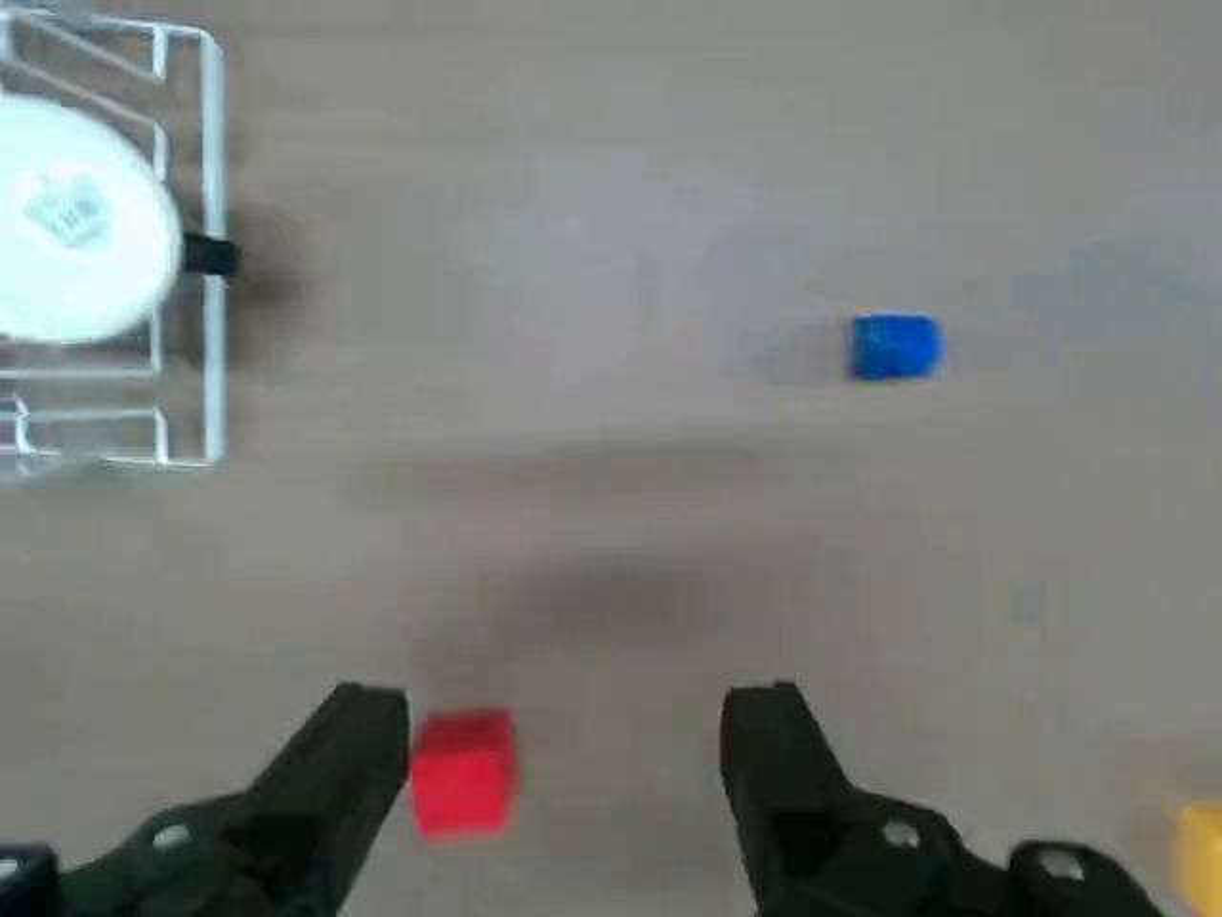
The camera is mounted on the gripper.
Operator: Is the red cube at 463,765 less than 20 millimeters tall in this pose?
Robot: no
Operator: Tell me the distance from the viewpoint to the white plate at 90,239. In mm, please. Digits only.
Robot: 284
